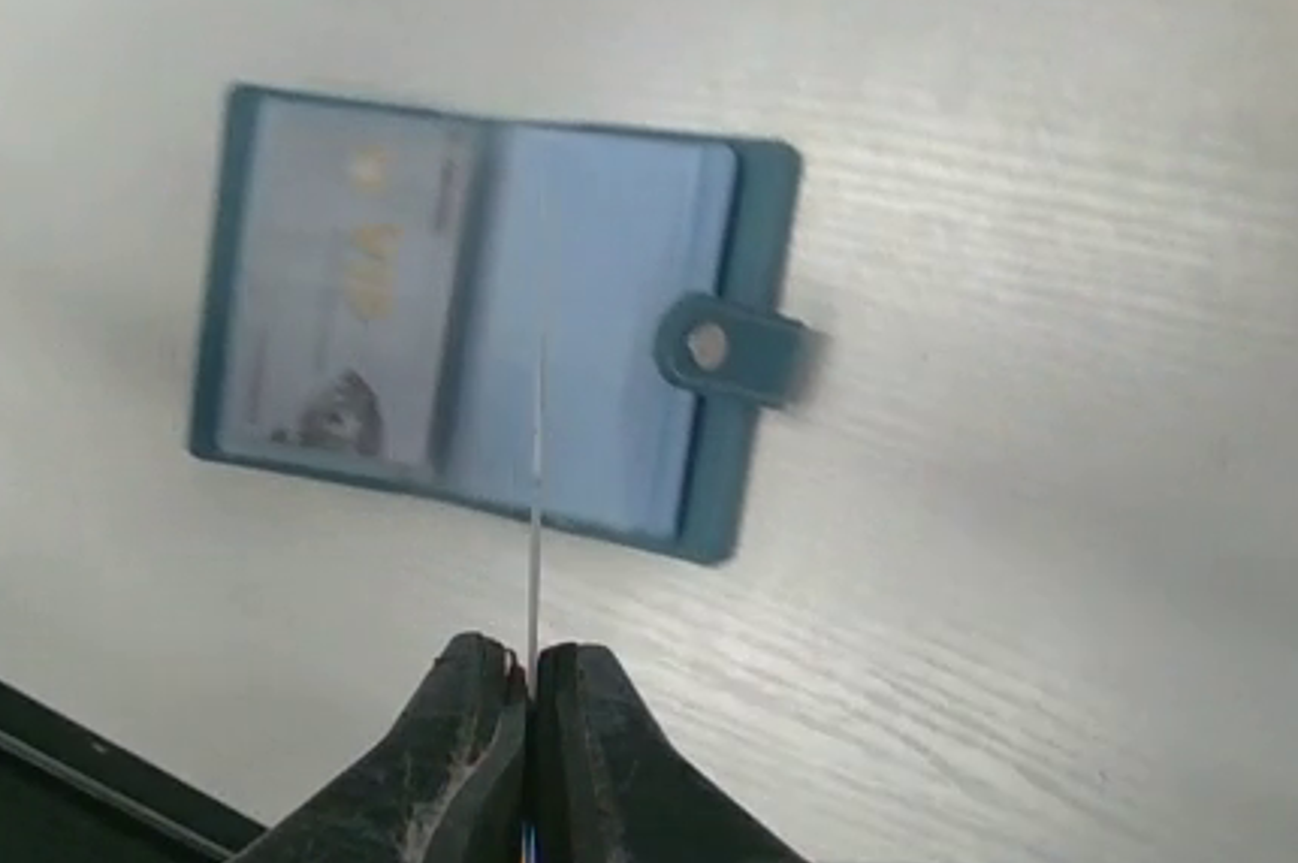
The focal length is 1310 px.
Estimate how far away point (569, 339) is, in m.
0.330
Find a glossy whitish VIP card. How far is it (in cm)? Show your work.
Location: (360, 173)
Opposite edges: (320, 460), (372, 111)
Span in pixels = sqrt((372 - 320)**2 + (460 - 111)**2) = 353 px
Physical span ~ 9.4 cm
Distance from the camera = focal length * physical span / span in pixels = 1310 * 9.4 / 353 = 34.9 cm
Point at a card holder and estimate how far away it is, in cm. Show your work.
Location: (451, 251)
Opposite edges: (482, 508), (525, 124)
Span in pixels = sqrt((525 - 482)**2 + (508 - 124)**2) = 386 px
Physical span ~ 10.0 cm
Distance from the camera = focal length * physical span / span in pixels = 1310 * 10.0 / 386 = 33.9 cm
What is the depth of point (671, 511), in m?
0.319
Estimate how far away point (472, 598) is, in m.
0.358
